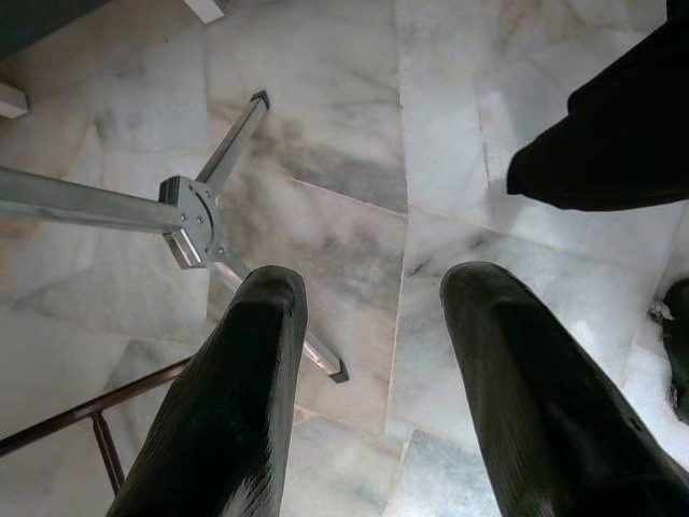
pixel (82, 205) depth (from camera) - 30.2 cm
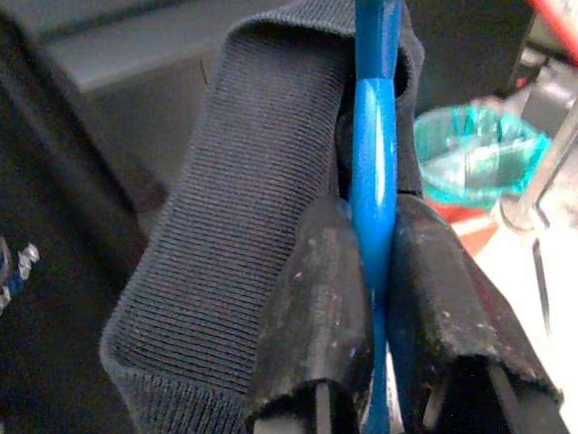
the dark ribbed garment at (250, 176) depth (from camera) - 10.8 cm
